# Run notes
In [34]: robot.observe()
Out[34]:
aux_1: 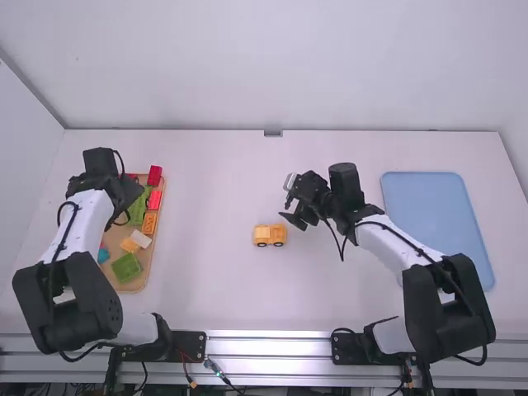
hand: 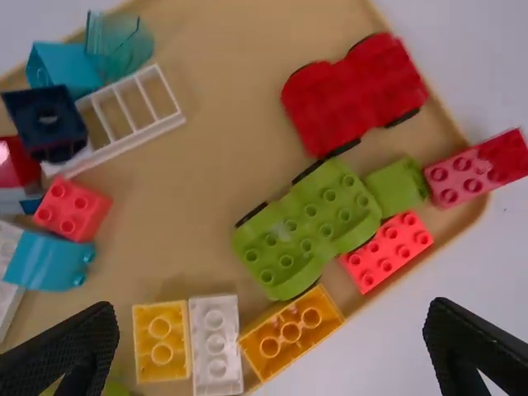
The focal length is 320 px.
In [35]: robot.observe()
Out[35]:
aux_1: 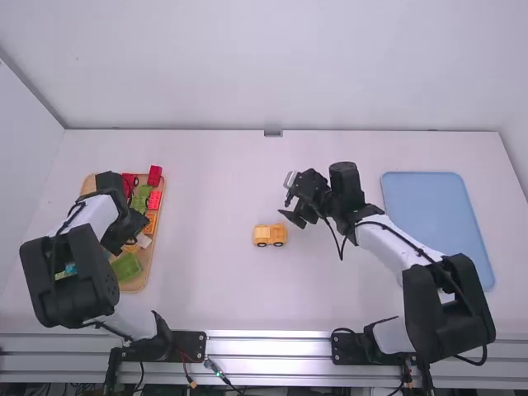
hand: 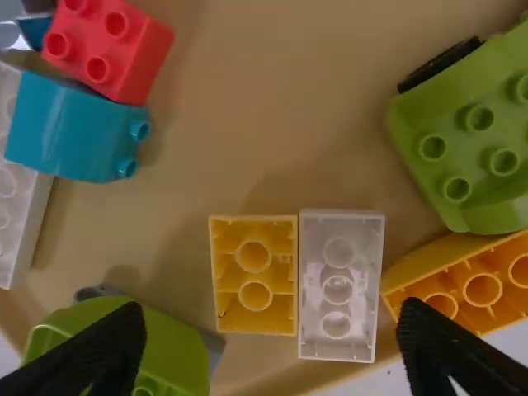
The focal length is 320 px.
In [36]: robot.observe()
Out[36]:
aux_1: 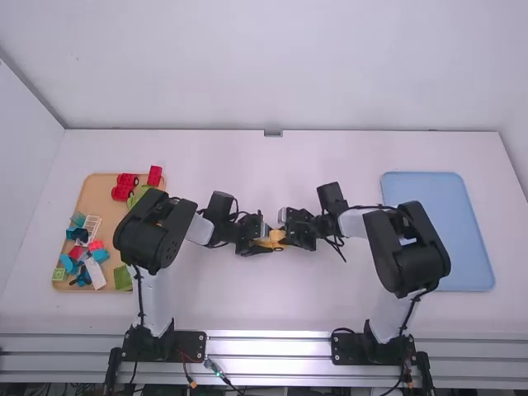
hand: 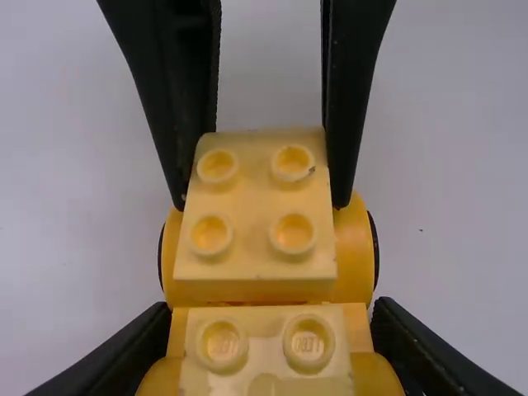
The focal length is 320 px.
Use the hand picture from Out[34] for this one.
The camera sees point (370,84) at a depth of 21 cm.
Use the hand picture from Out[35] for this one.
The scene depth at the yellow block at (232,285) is 13 cm.
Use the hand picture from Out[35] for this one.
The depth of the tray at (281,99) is 13 cm.
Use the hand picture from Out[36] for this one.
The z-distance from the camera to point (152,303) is 11 cm.
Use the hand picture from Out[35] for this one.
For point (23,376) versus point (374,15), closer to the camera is point (23,376).
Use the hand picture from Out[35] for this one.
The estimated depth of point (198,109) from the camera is 13 cm.
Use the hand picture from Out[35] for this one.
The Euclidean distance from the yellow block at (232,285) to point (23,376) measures 8 cm.
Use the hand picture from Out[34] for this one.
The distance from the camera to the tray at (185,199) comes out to 23 cm.
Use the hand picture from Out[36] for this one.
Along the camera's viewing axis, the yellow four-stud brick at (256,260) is 7 cm out.
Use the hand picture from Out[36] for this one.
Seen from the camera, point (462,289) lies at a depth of 10 cm.
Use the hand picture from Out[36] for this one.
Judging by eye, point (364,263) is 8 cm from the camera.
